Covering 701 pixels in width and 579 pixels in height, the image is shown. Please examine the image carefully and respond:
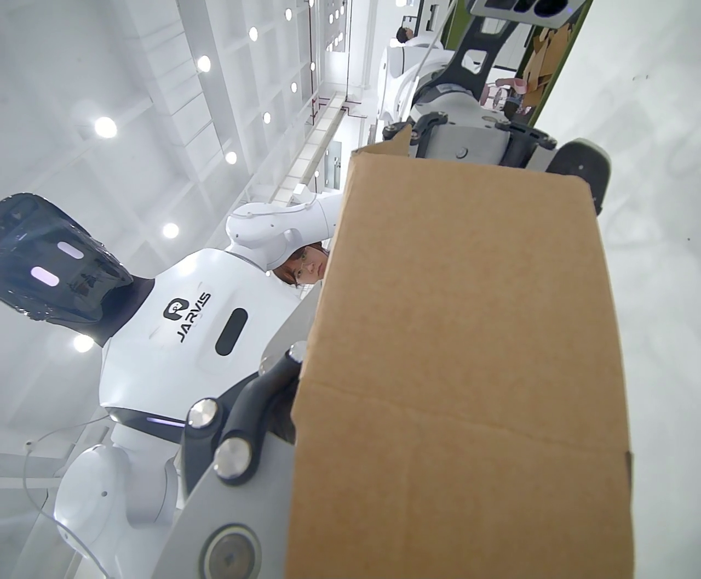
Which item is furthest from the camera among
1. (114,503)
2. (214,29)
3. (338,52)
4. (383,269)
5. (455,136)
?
(338,52)

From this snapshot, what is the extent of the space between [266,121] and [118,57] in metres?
2.880

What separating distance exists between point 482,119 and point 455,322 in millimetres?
189

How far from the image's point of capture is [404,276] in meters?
0.070

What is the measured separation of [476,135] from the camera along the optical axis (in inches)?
7.06

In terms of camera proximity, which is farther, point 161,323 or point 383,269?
point 161,323

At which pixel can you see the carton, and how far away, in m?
[466,357], 0.060 m

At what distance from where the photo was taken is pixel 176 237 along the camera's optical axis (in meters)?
4.442

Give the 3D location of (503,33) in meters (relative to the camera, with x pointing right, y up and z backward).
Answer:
(0.116, 0.177, -0.176)

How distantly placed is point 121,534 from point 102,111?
16.206 ft

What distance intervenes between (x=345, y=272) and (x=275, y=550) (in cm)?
6.0

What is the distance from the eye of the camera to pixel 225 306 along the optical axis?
0.362 meters

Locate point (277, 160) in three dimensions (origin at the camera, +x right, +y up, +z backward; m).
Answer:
(-1.621, 2.746, -6.175)

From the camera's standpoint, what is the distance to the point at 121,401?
1.032ft

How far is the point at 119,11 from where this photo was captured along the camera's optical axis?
9.674 feet

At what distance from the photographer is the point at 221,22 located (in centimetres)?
395.2

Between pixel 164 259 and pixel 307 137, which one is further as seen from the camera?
pixel 307 137

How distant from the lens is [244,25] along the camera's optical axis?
4343mm
